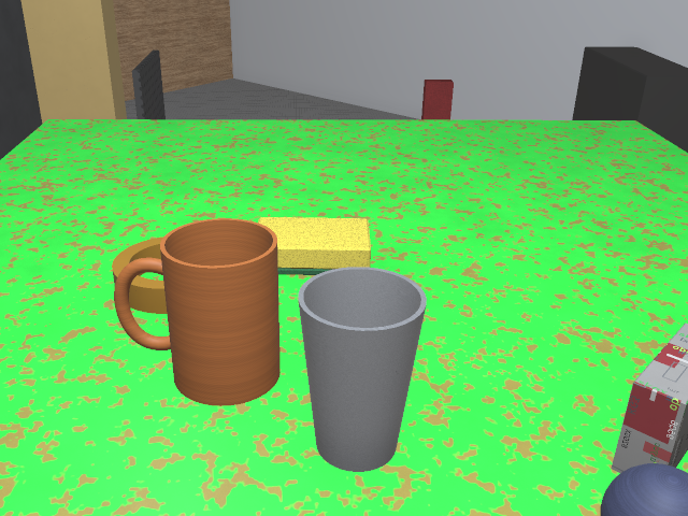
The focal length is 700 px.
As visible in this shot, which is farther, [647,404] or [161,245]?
[161,245]

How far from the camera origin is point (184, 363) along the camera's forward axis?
46.8 cm

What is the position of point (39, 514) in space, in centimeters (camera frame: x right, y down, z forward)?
(-17.0, 14.3, 38.5)

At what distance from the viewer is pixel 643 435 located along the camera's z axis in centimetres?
40.8

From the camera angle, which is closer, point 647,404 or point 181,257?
point 647,404

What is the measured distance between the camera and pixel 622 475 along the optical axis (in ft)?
1.185

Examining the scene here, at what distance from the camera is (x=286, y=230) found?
66.6cm

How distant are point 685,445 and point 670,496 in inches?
4.24

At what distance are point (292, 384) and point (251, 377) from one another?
0.126 ft

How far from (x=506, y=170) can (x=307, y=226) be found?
0.359m

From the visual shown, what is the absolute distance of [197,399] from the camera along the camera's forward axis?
47.5cm

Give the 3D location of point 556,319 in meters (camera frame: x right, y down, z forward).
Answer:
(0.177, 0.052, 0.586)

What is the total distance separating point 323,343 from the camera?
37.8 centimetres

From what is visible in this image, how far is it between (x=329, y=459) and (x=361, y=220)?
1.018 feet

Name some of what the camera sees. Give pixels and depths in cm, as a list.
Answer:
- sponge (319, 243): 64.2 cm
- cup (359, 360): 37.5 cm
- box (672, 399): 38.9 cm
- mug (214, 309): 44.0 cm

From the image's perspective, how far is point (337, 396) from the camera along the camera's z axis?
1.289 ft

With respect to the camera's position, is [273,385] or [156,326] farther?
[156,326]

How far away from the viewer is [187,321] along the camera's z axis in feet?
1.472
